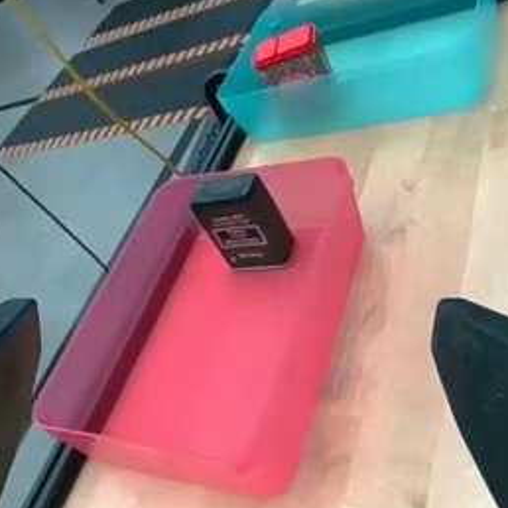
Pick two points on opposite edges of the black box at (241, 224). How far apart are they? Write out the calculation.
True size ≈ 6.2 cm
Edges: (212, 242), (274, 206)
Size in the image = sqrt((274 - 212)^2 + (242 - 206)^2) = 72 px
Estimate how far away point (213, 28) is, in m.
3.260
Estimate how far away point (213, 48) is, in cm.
310.0
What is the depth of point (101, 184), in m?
2.724
